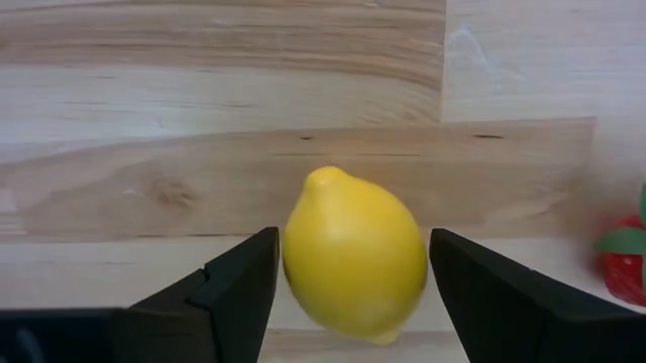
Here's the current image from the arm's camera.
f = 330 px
1. How far away does point (230, 289) sit from the point where this was shot?
67 mm
2. Please verify whether the lens is less than 40 mm from point (458, 243).
no
3. Tell me if the yellow lemon at pixel (353, 253) is nearer to the camera than 200 mm.
yes
